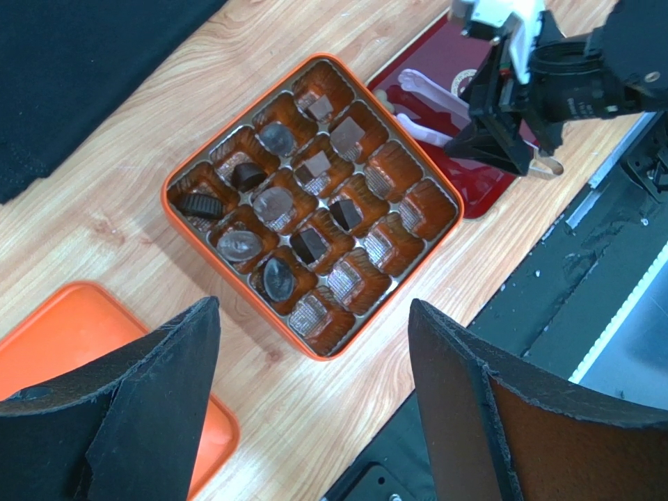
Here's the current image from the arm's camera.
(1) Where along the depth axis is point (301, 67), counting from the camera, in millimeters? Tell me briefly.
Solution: Along the camera's viewing axis, point (301, 67) is 356 millimeters out.
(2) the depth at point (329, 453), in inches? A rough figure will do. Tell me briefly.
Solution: Point (329, 453) sits 15 inches from the camera.
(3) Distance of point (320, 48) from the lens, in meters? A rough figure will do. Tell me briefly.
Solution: Point (320, 48) sits 0.42 meters from the camera.
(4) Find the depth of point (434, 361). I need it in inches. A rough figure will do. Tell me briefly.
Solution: The distance from the camera to point (434, 361) is 4 inches.
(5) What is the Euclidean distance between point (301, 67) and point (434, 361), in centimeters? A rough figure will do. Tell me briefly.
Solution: Taking depth into account, point (301, 67) and point (434, 361) are 30 centimeters apart.
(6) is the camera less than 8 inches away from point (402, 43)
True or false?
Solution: false
